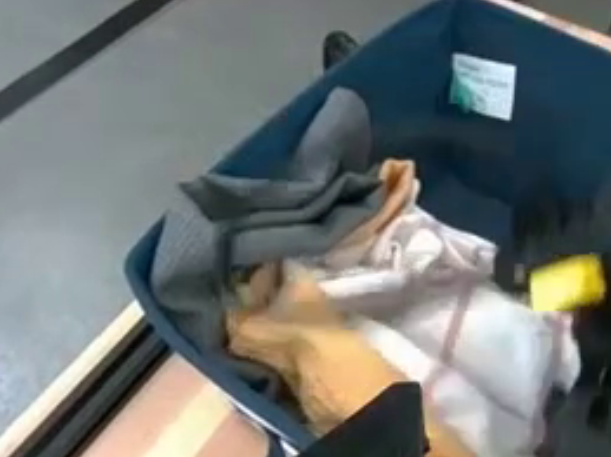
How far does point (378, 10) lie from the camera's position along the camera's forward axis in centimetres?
204.8

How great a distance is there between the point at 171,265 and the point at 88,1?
6.330 ft

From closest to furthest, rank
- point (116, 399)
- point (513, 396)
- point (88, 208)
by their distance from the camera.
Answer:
point (513, 396), point (116, 399), point (88, 208)

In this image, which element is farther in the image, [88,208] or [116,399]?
[88,208]

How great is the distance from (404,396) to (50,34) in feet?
6.895

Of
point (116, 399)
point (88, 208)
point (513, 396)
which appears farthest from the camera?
point (88, 208)

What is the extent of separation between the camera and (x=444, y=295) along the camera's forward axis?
0.405 m

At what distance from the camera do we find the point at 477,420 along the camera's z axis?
353 millimetres

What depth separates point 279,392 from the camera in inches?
14.70

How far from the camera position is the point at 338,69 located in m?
0.465

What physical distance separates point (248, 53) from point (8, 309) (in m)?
0.850

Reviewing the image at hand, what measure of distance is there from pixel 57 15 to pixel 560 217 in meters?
2.022

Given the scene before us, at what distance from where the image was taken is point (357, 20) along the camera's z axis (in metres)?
2.028

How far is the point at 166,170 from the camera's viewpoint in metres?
1.688

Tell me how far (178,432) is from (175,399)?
2.3 centimetres

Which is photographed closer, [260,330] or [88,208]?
[260,330]

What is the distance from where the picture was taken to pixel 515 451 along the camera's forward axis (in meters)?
0.343

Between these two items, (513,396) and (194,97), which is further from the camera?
(194,97)

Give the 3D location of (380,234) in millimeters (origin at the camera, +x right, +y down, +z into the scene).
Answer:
(44, 3, 432)

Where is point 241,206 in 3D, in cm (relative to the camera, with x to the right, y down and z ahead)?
(-2.9, -1.0, 38.8)

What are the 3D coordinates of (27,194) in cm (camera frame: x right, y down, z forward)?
(-54.9, -6.4, 167.6)

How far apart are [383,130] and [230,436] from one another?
219 millimetres

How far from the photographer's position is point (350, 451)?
3.17 inches
